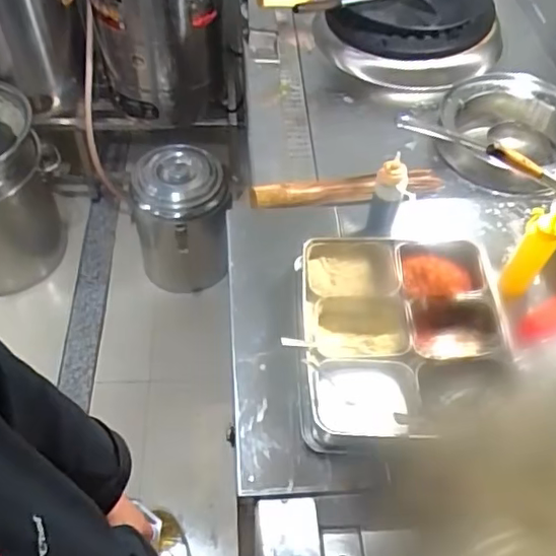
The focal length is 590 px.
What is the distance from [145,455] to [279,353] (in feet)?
2.94

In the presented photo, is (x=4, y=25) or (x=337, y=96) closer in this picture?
(x=337, y=96)

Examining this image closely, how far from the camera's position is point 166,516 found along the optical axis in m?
1.28

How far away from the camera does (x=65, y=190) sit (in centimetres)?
187.5

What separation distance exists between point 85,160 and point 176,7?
0.60 metres

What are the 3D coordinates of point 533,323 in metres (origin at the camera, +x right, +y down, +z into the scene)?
(0.440, 0.078, 1.026)

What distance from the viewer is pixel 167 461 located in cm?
159.8

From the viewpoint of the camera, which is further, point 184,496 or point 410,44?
point 184,496

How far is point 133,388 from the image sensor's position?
1604 millimetres

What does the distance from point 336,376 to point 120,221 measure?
1281 millimetres

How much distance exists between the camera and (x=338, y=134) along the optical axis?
50.73 inches

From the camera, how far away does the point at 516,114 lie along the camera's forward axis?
4.064 feet

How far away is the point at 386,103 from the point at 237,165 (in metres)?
0.83

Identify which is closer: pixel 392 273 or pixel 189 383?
pixel 392 273

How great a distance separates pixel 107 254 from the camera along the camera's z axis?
5.952 feet

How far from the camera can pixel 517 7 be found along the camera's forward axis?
141.0cm

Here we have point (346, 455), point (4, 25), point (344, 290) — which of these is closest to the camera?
point (346, 455)

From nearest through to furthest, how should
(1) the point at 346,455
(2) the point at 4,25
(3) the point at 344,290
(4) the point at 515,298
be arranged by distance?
1. (1) the point at 346,455
2. (3) the point at 344,290
3. (4) the point at 515,298
4. (2) the point at 4,25

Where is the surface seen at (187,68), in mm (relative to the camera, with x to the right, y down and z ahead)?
(-253, -584, 1660)

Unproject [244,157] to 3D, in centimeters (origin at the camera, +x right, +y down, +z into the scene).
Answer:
(-11.7, -41.5, 205.1)

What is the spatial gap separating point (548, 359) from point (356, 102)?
2.151 ft

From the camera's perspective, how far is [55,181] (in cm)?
184.3

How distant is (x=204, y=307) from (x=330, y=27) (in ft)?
2.73
